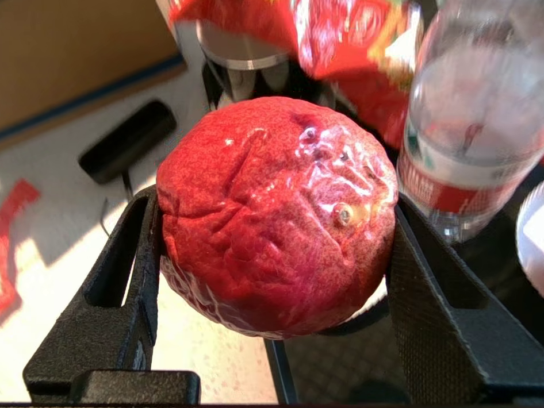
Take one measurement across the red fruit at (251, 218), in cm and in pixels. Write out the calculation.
True span ≈ 5.8 cm
Endpoints: (163, 224), (392, 211)
Span in pixels = √((392 - 163)² + (224 - 211)²) = 229 px
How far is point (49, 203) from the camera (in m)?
0.38
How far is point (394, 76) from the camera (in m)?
0.25
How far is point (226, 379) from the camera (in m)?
0.28
